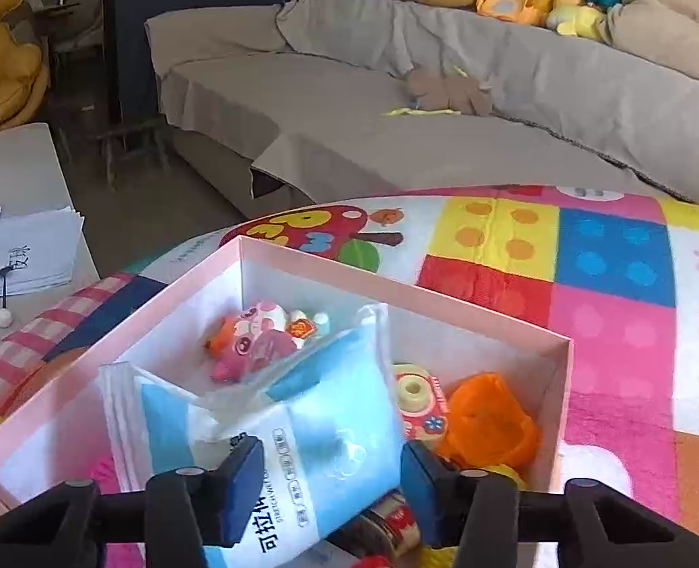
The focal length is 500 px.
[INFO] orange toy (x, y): (488,423)
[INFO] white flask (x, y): not in this picture
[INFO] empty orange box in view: false
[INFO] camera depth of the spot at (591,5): 111.4 cm
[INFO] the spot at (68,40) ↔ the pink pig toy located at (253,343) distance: 428.4 cm
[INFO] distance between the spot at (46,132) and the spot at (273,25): 123.6 cm
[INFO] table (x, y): (21,158)
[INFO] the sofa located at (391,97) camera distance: 132.8 cm
